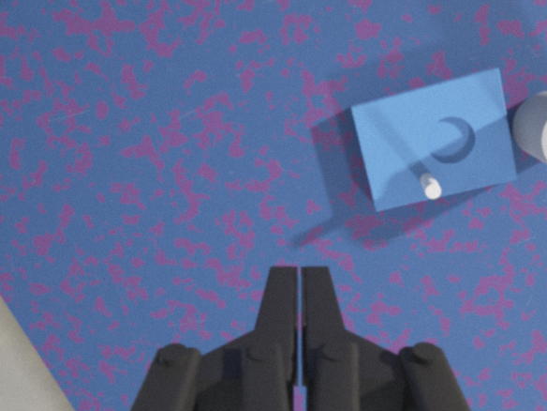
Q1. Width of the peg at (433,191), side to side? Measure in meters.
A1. 0.008m

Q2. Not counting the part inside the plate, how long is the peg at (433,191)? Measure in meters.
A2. 0.029m

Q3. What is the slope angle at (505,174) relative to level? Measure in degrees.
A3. 0°

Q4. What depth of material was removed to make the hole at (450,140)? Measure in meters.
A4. 0.003m

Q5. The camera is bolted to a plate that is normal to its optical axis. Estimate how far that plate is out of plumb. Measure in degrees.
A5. 72°

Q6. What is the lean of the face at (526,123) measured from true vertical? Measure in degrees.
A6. 1°

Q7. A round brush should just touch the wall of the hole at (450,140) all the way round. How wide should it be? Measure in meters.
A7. 0.026m

